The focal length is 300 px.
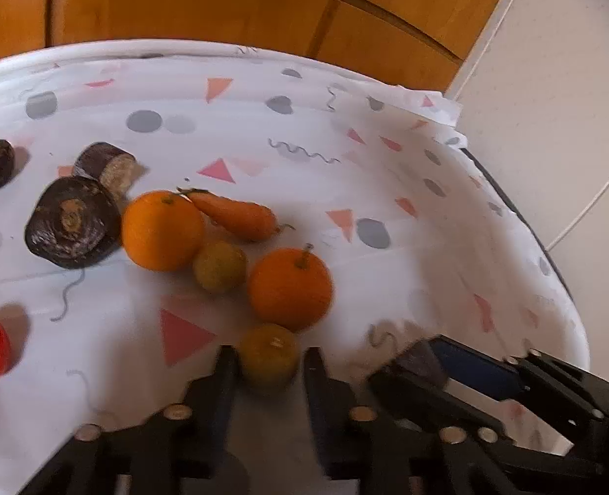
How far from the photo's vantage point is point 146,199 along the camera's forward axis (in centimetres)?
12.3

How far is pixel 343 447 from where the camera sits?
0.217 feet

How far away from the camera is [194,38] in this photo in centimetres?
32.2

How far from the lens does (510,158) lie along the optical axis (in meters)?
0.51

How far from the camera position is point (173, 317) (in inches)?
4.84

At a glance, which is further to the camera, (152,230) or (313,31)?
(313,31)

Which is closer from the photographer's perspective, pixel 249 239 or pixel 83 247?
pixel 83 247

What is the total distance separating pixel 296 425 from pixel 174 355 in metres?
0.06

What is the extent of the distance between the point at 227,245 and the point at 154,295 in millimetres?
42

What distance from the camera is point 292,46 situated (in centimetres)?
39.7

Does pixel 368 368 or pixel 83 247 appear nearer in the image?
pixel 83 247

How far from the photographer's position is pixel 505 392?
11.2 centimetres

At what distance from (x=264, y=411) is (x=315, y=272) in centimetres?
6.4

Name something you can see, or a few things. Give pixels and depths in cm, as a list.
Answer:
- stemmed orange (289, 287): 12.4 cm
- carrot (235, 214): 15.2 cm
- small yellow-green round fruit (269, 356): 10.8 cm

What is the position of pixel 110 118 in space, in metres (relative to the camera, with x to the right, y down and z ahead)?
(-0.156, -0.113, 0.197)

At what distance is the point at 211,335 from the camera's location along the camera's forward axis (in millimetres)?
125

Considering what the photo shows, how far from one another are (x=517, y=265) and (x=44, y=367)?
44.0cm

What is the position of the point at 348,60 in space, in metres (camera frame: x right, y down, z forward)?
(0.086, -0.329, 0.455)
